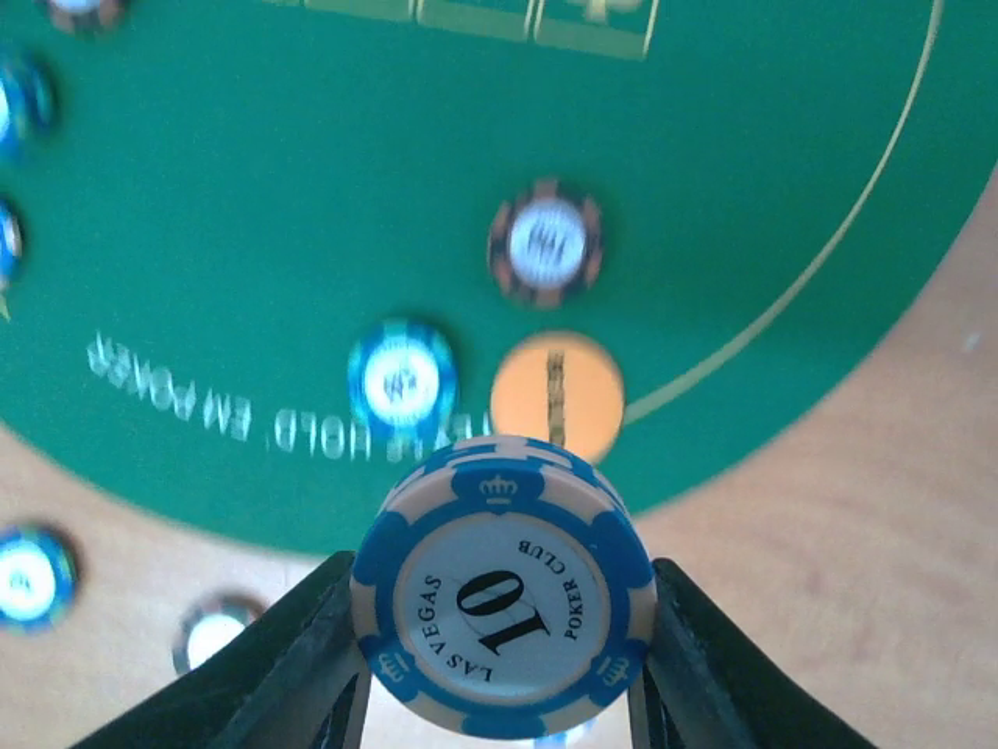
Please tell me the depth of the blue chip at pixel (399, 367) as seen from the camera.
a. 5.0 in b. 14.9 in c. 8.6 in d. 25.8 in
c
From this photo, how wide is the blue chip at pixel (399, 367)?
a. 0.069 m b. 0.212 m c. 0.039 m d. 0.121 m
c
